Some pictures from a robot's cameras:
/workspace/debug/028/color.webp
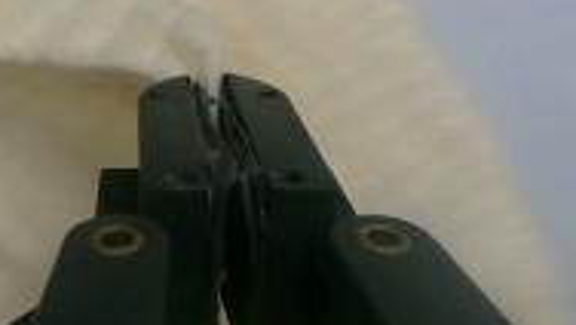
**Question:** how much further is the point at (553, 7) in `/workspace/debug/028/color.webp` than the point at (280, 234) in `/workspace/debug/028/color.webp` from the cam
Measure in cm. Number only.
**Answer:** 13.9

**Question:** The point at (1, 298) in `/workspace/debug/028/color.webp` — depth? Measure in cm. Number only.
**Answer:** 11.1

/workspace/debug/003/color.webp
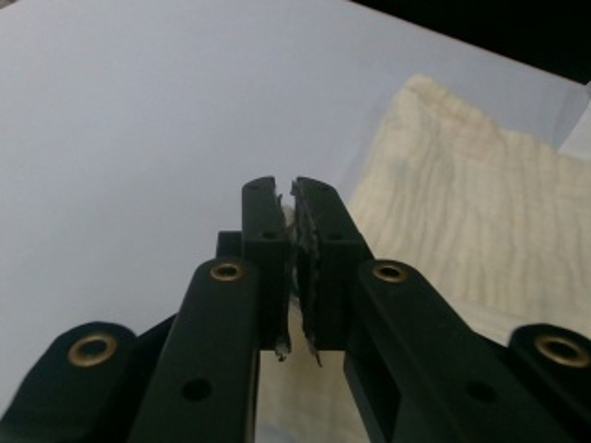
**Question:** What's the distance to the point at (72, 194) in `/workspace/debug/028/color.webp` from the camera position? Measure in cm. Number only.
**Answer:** 12.8

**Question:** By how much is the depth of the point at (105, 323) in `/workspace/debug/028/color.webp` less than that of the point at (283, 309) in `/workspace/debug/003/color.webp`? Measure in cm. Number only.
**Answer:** 2.8

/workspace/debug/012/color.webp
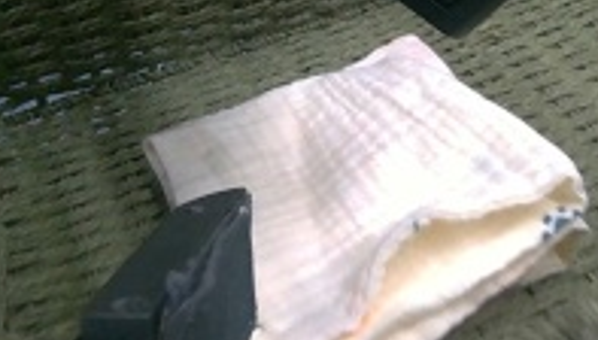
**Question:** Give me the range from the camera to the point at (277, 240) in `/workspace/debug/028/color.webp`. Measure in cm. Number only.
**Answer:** 7.9

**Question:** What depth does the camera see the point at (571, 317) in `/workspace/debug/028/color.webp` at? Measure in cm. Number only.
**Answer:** 17.0

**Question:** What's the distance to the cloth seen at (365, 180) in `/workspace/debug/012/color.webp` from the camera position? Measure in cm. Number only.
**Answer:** 26.0

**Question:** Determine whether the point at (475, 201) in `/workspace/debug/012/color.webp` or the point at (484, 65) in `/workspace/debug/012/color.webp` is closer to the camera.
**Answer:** point at (475, 201) in `/workspace/debug/012/color.webp`

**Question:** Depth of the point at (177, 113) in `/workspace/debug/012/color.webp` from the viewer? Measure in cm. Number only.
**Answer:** 33.6

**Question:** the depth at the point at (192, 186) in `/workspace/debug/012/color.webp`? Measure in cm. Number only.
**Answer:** 27.5

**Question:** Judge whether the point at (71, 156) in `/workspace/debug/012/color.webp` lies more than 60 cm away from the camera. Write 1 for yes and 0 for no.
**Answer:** 0

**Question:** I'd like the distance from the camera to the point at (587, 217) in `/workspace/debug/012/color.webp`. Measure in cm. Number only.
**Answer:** 26.5

